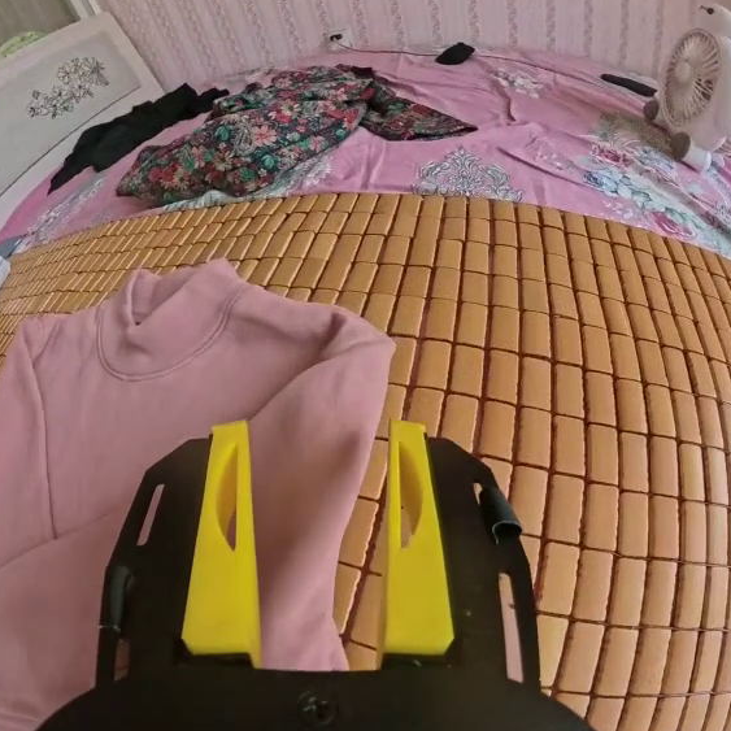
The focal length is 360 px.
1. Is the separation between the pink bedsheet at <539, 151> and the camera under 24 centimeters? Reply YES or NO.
NO.
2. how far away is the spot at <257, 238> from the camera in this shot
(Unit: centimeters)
About 41.0 centimeters.
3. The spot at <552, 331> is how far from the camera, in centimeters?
About 28.4 centimeters.
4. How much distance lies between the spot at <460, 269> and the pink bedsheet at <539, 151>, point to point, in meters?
About 0.313 meters.
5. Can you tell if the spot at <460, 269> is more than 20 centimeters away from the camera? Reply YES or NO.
YES.
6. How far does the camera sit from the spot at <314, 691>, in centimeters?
About 3.9 centimeters.
